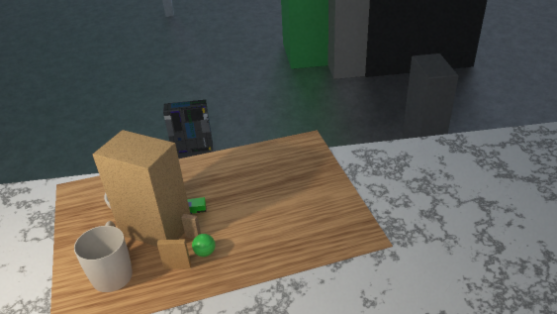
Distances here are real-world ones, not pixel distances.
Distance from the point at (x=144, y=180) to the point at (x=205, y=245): 161 mm
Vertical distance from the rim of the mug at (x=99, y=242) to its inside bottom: 85 mm
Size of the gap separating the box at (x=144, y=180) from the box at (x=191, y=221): 8 mm
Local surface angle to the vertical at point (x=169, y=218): 0 deg
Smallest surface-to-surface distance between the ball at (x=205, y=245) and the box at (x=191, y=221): 18 mm
